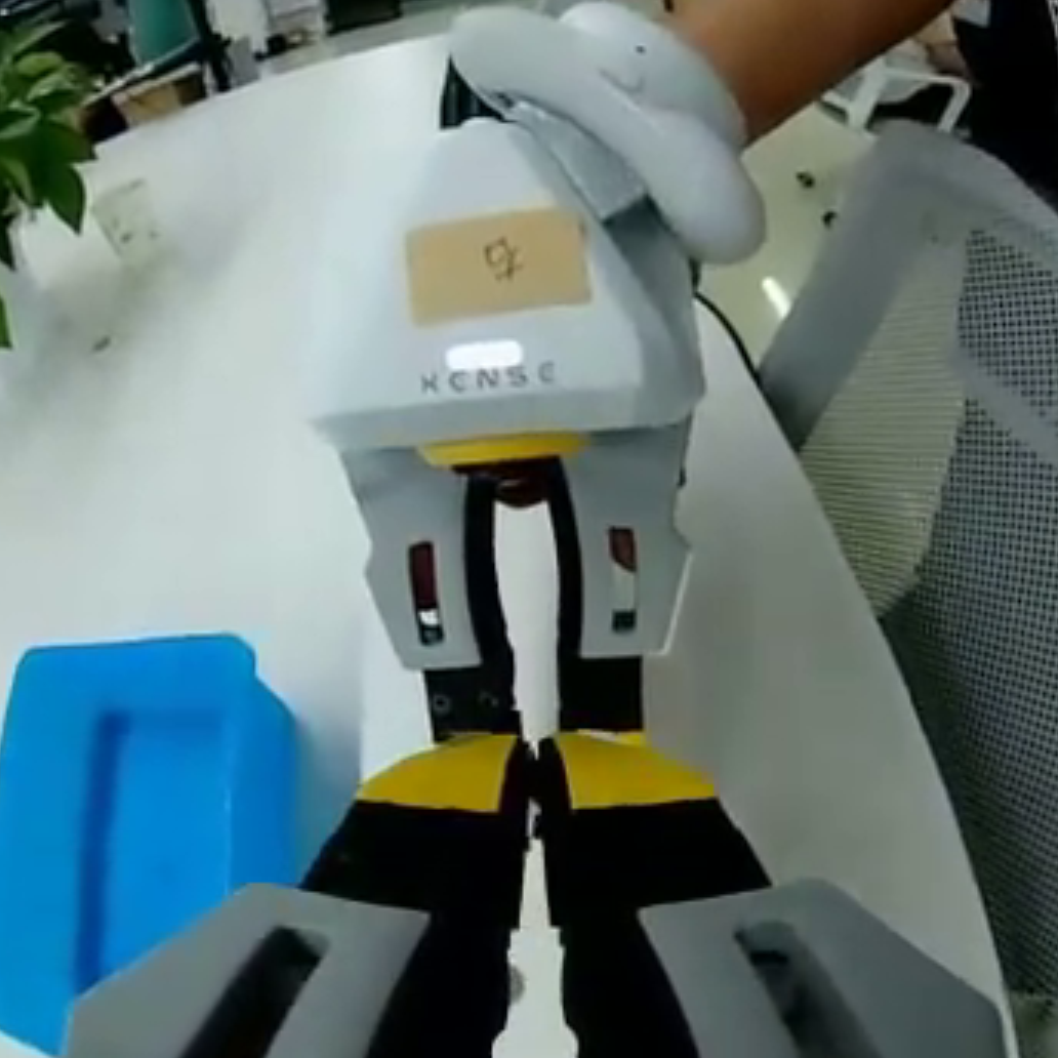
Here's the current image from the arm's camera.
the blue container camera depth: 21 centimetres
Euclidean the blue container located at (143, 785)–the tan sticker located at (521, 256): 26 centimetres
